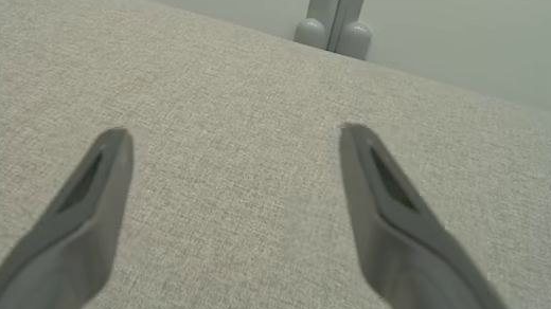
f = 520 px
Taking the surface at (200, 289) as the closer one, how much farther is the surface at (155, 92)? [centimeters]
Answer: 8.7
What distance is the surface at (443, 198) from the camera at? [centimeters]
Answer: 28.5
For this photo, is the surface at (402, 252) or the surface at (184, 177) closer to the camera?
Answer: surface at (402, 252)
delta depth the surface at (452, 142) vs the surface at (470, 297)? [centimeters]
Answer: 25.8
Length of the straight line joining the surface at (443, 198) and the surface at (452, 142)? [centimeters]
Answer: 5.9
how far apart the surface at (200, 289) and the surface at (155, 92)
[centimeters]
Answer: 13.3
